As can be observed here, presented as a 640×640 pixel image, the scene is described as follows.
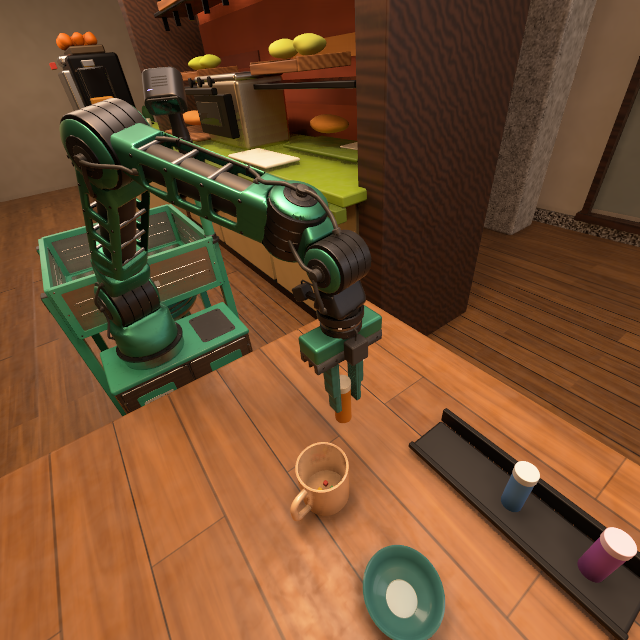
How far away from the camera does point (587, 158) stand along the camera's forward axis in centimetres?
281.9

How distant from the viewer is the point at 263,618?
1.624ft

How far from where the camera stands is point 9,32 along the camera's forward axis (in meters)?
4.981

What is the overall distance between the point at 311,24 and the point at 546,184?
2431mm

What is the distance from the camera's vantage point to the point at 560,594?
1.600 feet

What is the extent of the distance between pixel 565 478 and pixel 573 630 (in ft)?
0.748

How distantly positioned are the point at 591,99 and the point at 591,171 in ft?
1.740

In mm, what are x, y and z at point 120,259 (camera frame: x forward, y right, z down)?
(696, -404, -122)

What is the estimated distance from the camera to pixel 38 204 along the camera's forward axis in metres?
5.405

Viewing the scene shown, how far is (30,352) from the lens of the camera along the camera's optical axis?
2.345m

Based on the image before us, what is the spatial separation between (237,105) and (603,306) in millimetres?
2656

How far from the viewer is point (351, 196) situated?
4.622 feet

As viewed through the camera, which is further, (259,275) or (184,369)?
(259,275)

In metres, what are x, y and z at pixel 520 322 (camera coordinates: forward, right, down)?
(2.154, 1.257, 0.016)

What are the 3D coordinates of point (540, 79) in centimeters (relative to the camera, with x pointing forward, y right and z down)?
(245.1, 157.3, -171.6)

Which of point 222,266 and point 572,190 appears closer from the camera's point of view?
point 222,266

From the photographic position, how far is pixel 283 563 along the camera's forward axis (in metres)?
0.548

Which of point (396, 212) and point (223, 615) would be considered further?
point (396, 212)

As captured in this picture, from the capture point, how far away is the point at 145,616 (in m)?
0.509

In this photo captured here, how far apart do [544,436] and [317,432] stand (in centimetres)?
45.5

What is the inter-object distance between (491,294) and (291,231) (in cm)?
233.9

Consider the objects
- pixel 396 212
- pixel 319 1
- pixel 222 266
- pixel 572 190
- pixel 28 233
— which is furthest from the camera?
pixel 28 233

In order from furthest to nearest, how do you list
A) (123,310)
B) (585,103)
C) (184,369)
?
(585,103)
(184,369)
(123,310)
